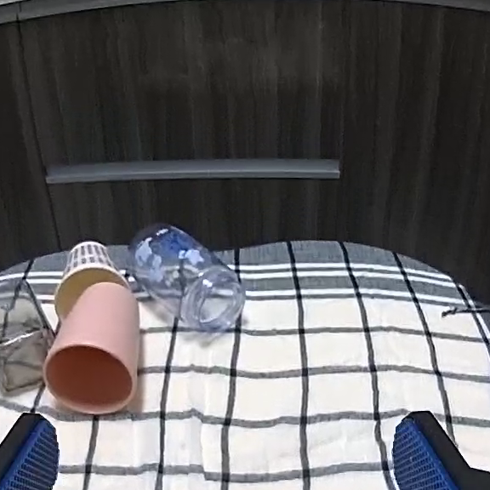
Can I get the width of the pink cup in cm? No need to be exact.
7 centimeters
